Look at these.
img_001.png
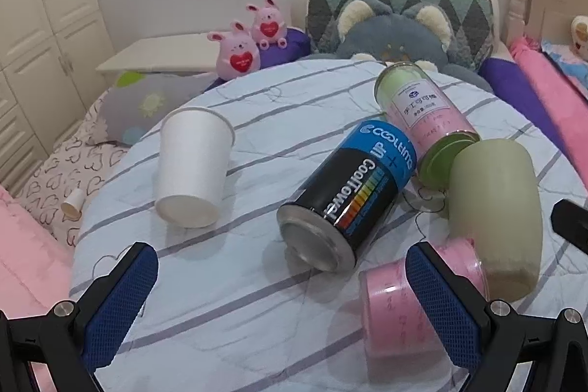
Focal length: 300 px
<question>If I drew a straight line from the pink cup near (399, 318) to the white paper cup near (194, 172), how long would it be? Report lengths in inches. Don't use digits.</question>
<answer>seven inches</answer>
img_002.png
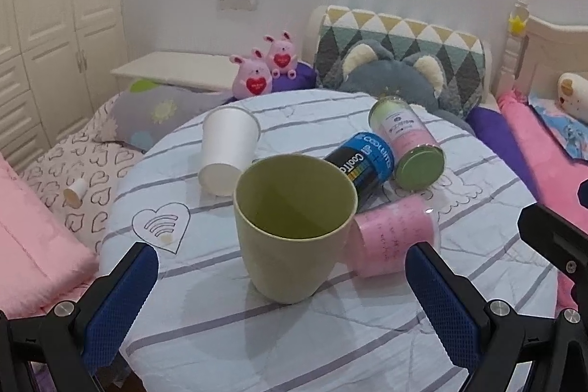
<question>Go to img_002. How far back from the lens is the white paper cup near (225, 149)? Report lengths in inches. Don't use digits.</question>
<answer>twelve inches</answer>
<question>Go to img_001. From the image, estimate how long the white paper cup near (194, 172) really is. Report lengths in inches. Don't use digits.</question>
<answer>four inches</answer>
